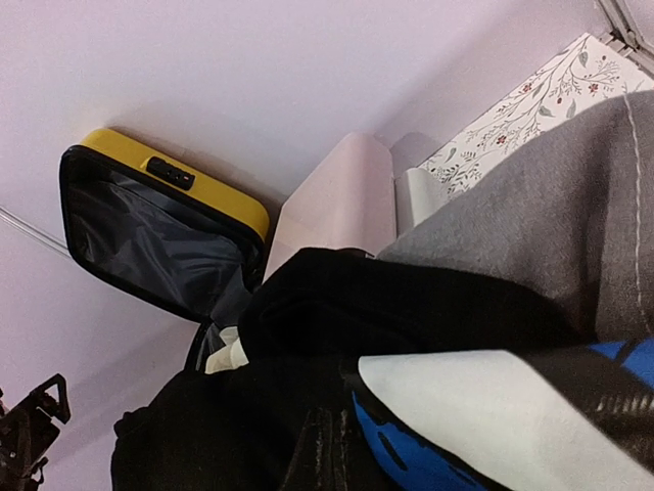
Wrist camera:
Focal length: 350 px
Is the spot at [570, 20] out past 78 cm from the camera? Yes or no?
No.

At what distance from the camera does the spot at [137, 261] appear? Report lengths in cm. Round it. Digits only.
76

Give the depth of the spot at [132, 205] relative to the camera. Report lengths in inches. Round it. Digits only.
26

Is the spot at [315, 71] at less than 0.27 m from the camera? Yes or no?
No.

